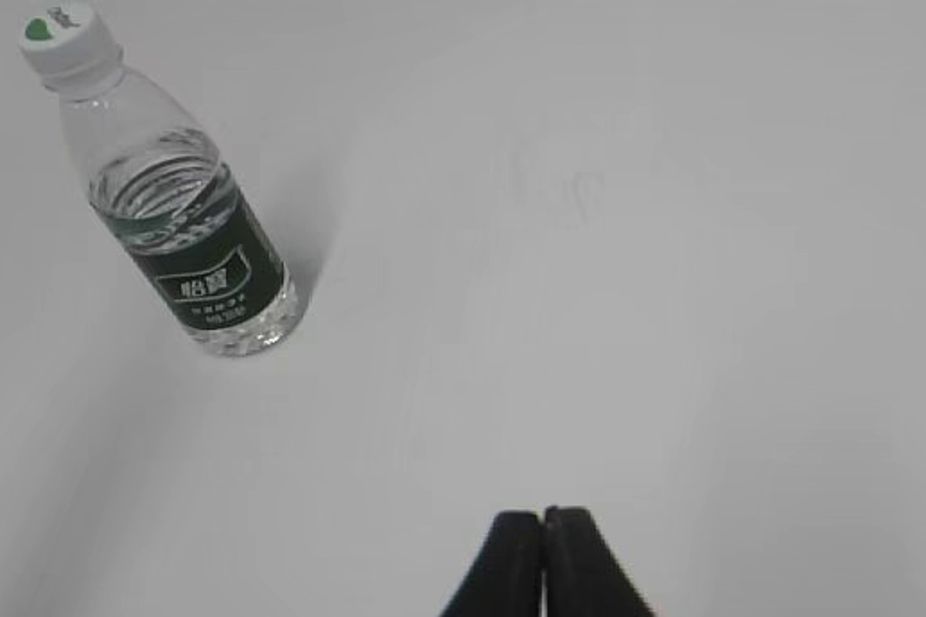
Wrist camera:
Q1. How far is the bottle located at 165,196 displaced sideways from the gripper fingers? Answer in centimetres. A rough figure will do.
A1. left by 15 cm

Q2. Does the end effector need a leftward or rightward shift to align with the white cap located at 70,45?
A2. left

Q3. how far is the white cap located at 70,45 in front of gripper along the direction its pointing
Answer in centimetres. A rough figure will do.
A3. roughly 24 cm

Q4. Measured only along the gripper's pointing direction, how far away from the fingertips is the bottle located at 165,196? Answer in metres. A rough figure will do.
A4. roughly 0.26 m

